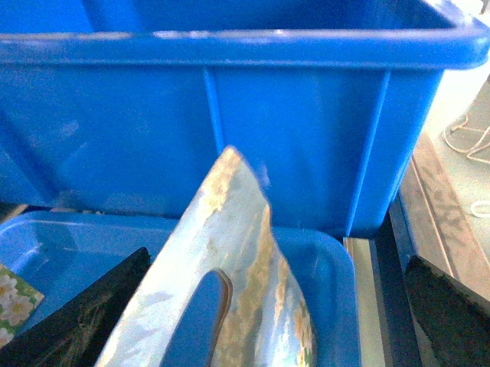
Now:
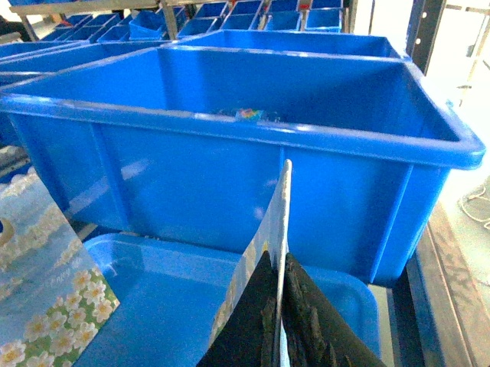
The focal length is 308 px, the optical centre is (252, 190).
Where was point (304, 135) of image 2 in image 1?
[232, 44]
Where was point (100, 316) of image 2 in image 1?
[15, 318]
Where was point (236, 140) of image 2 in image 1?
[143, 65]
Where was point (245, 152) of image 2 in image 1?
[159, 83]
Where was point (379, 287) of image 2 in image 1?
[359, 240]
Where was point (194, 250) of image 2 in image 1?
[132, 221]
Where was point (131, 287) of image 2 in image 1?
[62, 273]
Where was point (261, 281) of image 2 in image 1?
on the gripper
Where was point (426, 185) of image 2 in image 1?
[409, 101]
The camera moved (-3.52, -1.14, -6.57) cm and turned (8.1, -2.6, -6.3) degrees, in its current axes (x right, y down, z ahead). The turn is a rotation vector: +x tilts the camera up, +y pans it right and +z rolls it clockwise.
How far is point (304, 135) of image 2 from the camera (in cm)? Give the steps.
In image 1: (232, 44)
Lens distortion: small
With the camera's turn undone = (232, 44) rotated by (-8.1, 2.6, 6.3) degrees = (260, 94)
Parallax in x = 260 - 304 = -44 px
Pixels from centre = 260 - 252 = 8 px
Depth = (focal length * move right - pixels from centre * move ahead) / parallax = (308 * (-3.52) - 8 * (-6.57)) / (-44) = (-1084.16 - (-52.56)) / (-44) = -1031.6 / (-44) = 23.4 cm
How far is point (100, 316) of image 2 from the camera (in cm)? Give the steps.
In image 1: (15, 318)
Lens distortion: small
With the camera's turn undone = (15, 318) rotated by (-8.1, 2.6, 6.3) degrees = (7, 339)
Parallax in x = 7 - 100 = -93 px
Pixels from centre = 7 - 252 = -245 px
Depth = (focal length * move right - pixels from centre * move ahead) / parallax = (308 * (-3.52) - (-245) * (-6.57)) / (-93) = (-1084.16 - 1609.65) / (-93) = -2693.81 / (-93) = 29.0 cm
